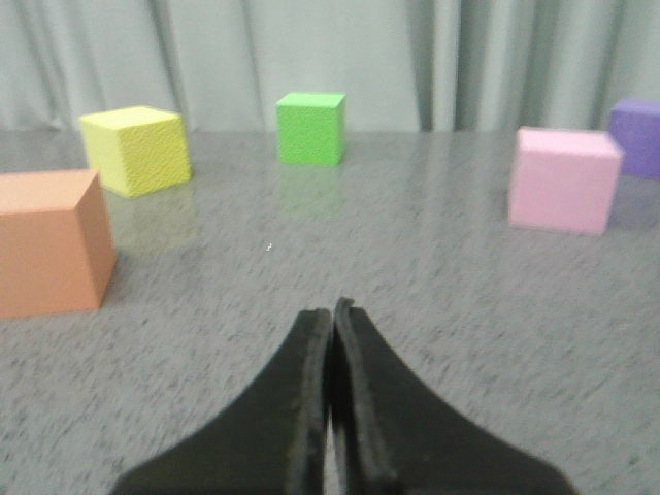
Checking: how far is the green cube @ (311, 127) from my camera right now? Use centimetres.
49.3 centimetres
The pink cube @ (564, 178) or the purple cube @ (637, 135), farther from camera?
the purple cube
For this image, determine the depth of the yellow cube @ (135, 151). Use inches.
16.6 inches
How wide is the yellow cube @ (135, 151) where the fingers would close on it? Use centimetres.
8.7 centimetres
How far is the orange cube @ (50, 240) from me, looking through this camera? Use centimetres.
25.6 centimetres
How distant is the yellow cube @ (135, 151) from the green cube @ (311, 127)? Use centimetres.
16.4 centimetres
